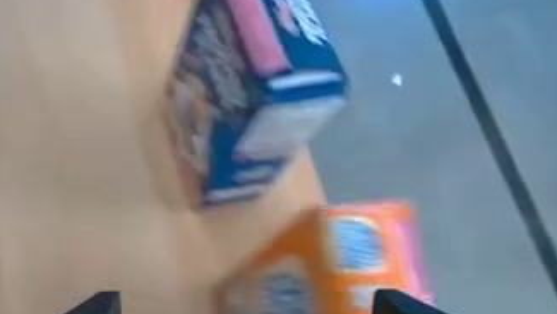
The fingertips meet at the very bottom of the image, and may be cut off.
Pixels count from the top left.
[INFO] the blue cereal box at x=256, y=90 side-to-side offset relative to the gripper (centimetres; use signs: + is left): -1
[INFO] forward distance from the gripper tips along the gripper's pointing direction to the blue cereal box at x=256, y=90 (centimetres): 13
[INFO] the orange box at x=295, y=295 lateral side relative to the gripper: right
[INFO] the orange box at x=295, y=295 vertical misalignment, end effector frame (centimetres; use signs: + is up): -5
